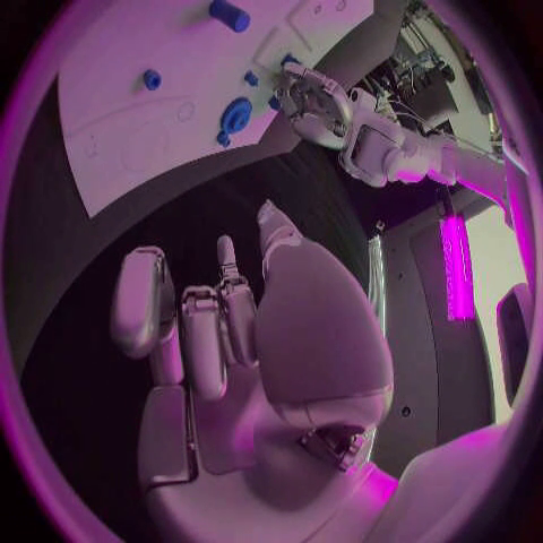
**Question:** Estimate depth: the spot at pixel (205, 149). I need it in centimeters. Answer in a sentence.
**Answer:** Along the camera's viewing axis, the spot at pixel (205, 149) is 23.0 cm out.

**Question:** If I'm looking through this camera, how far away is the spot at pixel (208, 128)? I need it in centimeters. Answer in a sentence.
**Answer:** The range from the camera to the spot at pixel (208, 128) is 19.1 cm.

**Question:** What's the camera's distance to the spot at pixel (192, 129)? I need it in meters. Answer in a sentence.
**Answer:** Along the camera's viewing axis, the spot at pixel (192, 129) is 0.168 m out.

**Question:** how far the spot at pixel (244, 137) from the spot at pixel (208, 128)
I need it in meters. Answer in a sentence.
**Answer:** The vector from the spot at pixel (244, 137) to the spot at pixel (208, 128) has a length of 0.129 m.

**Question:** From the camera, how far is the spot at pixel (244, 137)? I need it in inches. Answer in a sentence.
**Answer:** In camera coordinates, the spot at pixel (244, 137) has a depth of 11.6 in.

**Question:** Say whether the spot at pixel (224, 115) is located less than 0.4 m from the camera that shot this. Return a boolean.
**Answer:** true

